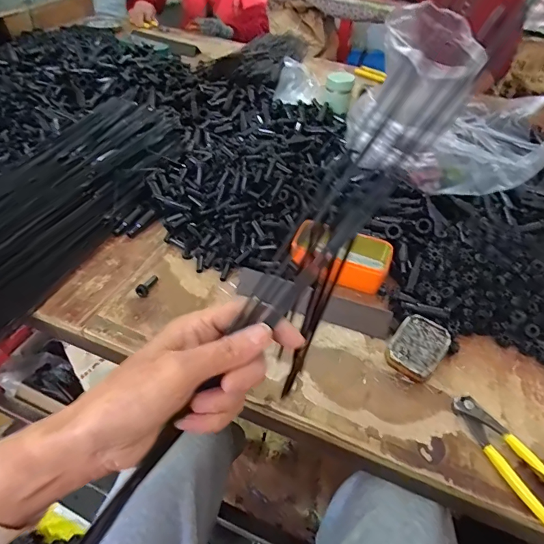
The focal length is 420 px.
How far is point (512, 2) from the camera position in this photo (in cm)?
125.7

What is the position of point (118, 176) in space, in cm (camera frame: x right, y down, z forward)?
(-25.7, -16.0, 68.8)

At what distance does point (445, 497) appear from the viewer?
1.524 feet

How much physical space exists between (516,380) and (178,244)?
50.7 centimetres

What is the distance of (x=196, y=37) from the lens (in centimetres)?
131.4

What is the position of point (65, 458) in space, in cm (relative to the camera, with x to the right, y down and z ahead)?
(-11.7, 10.5, 23.7)

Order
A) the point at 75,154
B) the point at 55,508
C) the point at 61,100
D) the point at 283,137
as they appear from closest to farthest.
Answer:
the point at 75,154 < the point at 283,137 < the point at 61,100 < the point at 55,508

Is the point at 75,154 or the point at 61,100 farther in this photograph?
the point at 61,100

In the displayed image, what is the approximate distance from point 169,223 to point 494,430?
1.737 feet

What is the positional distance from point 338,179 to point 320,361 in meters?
0.34

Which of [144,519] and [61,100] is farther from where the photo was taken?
[61,100]

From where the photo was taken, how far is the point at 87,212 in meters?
0.64

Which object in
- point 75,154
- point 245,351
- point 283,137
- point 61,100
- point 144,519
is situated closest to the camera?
point 245,351

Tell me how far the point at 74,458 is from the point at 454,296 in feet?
1.69

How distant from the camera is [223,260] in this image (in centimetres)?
63.9

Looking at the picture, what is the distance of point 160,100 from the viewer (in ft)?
3.06

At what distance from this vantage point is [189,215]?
67.1 cm

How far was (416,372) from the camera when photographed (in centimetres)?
51.2

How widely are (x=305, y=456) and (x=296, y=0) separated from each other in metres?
2.18

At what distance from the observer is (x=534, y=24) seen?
173.6 centimetres

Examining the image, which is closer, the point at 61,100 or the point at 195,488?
the point at 195,488

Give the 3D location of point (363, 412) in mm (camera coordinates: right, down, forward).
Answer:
(106, 164, 491)

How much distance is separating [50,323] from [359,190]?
519 mm
